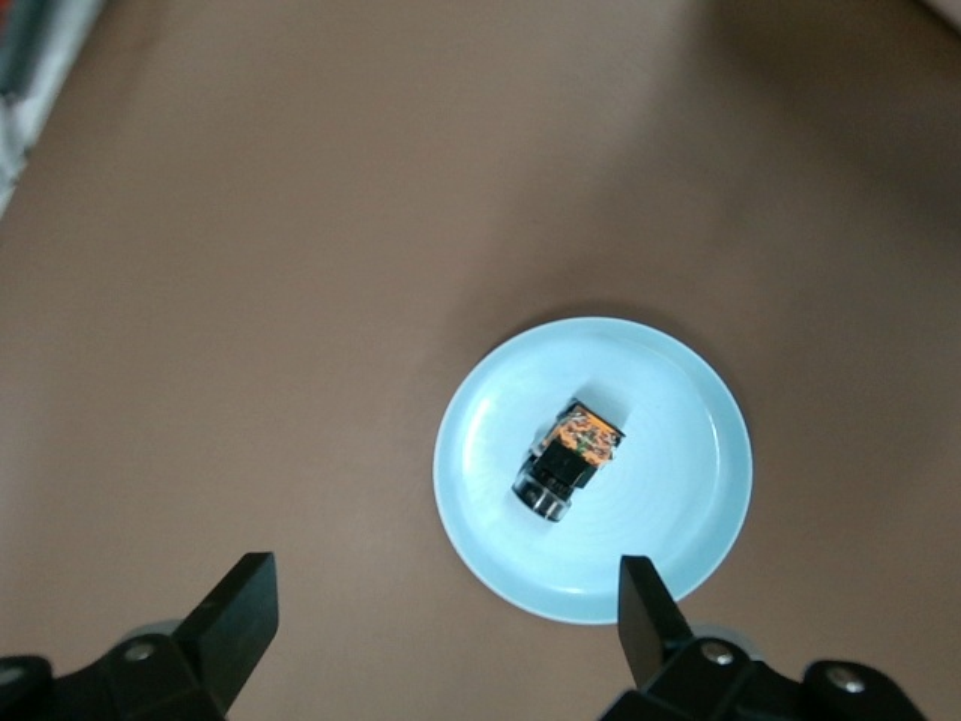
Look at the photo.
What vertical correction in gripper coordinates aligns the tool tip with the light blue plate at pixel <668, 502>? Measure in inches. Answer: down 1.4 in
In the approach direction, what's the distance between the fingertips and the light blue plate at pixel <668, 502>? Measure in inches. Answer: 7.4 in
